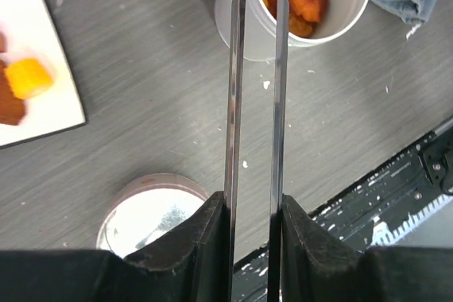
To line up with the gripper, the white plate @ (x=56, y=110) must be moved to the right in this image.
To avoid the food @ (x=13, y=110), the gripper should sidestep right.
